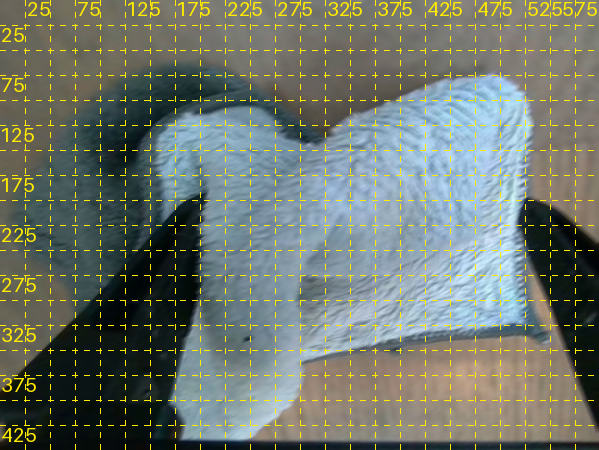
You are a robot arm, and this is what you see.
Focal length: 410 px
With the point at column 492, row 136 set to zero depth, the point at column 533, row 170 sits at 2.5 centimeters.
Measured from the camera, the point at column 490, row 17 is 12.0 centimeters away.
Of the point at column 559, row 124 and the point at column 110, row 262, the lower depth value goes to the point at column 559, row 124.
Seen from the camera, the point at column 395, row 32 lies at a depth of 12.4 centimeters.
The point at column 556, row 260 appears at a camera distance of 9.6 centimeters.
